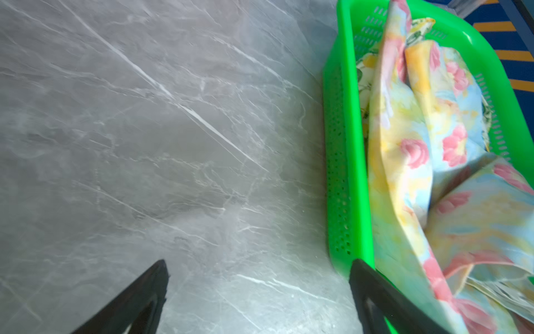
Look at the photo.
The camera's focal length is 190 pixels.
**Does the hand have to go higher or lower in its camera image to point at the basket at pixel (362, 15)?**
up

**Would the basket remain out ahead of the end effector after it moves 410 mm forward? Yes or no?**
no

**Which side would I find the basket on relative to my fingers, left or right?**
right

